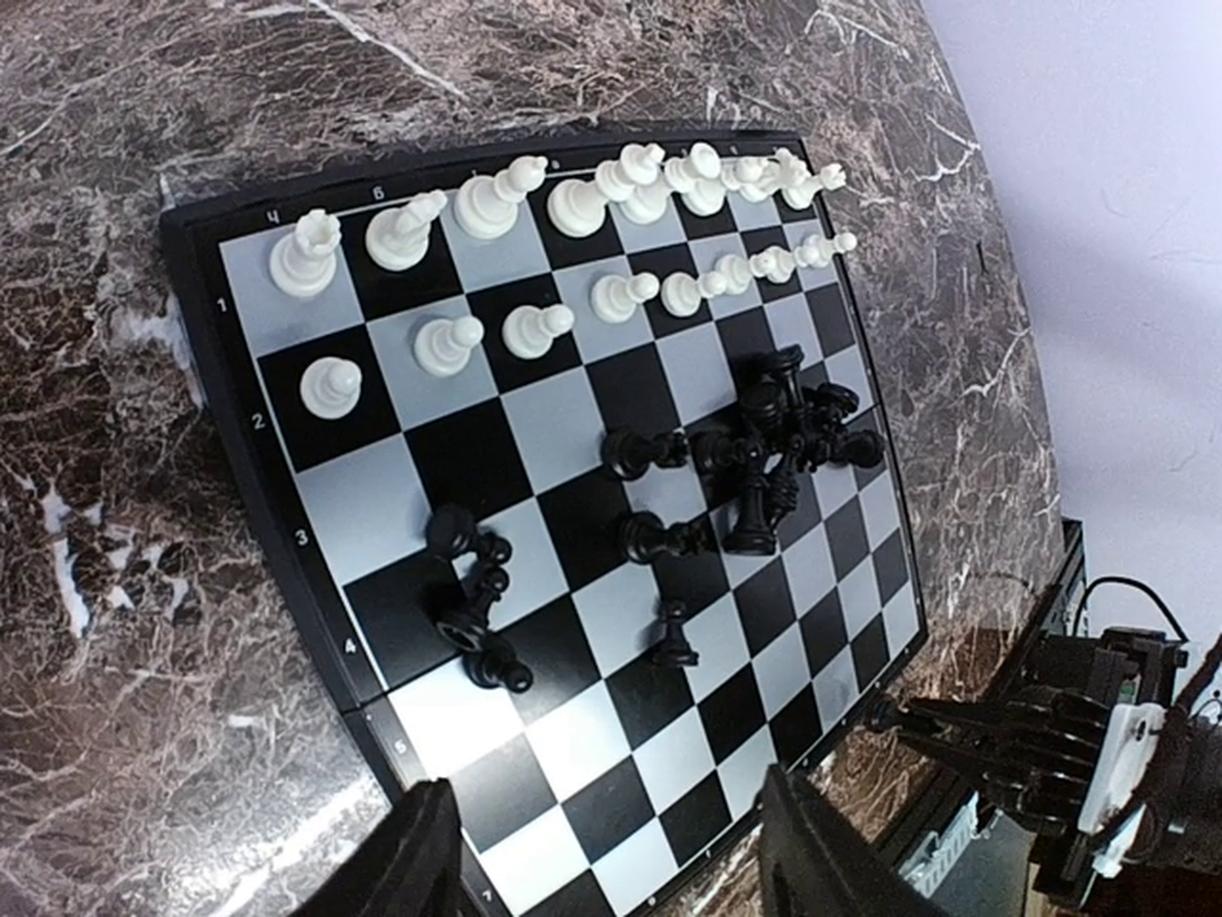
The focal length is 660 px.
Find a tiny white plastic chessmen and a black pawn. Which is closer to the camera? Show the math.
Tiny white plastic chessmen: at (443, 344), depth ≈ 17.0 cm
Black pawn: at (673, 650), depth ≈ 20.8 cm
Comparison: 17.0 < 20.8
Closer: tiny white plastic chessmen
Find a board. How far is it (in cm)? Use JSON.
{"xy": [604, 782], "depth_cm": 20.3}
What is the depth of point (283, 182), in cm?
15.5
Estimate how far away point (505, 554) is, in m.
0.18
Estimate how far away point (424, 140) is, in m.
0.20
